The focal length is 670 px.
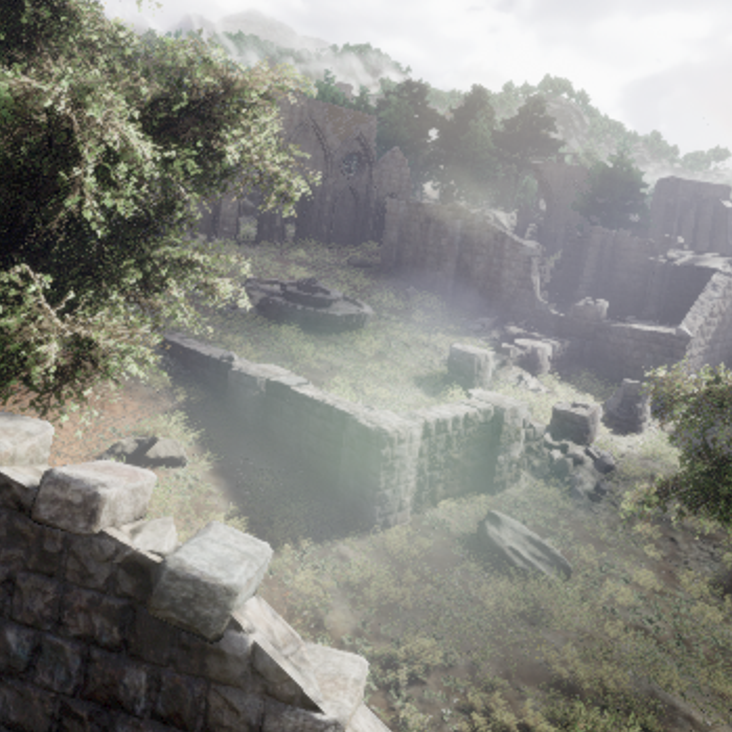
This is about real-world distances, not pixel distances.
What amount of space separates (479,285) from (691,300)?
514 inches

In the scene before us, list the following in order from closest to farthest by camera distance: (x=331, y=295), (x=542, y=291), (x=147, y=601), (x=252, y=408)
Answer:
(x=147, y=601) → (x=252, y=408) → (x=331, y=295) → (x=542, y=291)

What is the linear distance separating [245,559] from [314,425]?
37.5 ft

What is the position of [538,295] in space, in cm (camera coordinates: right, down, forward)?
(961, -392, 3583)

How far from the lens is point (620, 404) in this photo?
27.3 m

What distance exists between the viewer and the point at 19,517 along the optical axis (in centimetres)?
671

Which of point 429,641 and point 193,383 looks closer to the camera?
point 429,641

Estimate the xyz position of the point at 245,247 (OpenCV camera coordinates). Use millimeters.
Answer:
(-6987, -7312, 40824)

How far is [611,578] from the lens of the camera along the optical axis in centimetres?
1684

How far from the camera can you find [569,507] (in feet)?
64.3

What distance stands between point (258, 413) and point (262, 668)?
13512mm

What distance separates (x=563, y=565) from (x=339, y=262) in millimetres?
28576

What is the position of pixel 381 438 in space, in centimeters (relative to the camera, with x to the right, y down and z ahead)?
(46, 153, 1581)

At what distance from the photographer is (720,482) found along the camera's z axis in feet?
33.3

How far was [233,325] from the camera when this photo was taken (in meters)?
27.1

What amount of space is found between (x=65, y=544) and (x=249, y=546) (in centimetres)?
155

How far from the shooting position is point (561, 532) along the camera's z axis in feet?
60.2

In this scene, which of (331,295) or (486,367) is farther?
(331,295)

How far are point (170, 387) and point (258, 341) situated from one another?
19.6ft

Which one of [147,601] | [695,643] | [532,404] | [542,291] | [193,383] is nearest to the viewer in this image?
[147,601]

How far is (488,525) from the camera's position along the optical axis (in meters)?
17.0

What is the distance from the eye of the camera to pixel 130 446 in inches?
651

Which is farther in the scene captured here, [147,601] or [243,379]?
[243,379]
